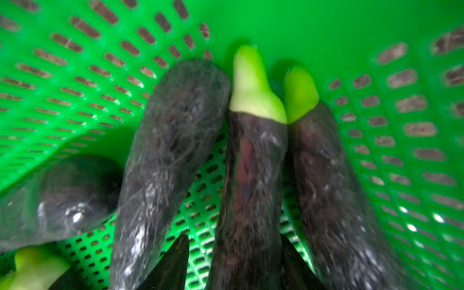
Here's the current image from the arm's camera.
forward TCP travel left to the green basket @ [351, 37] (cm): 1.4
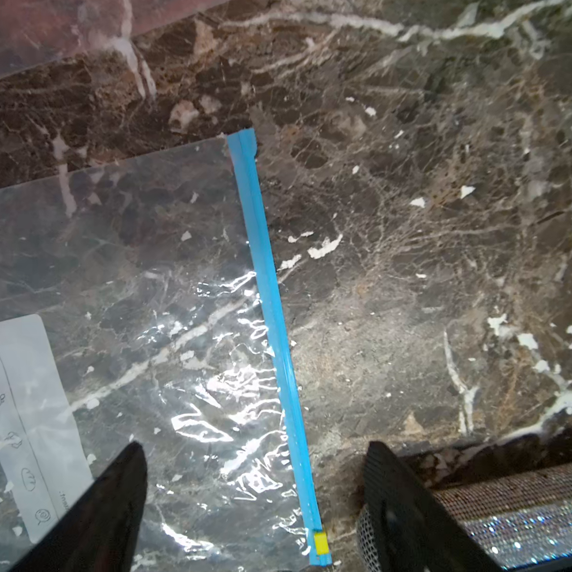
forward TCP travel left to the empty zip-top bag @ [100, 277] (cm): 10.0
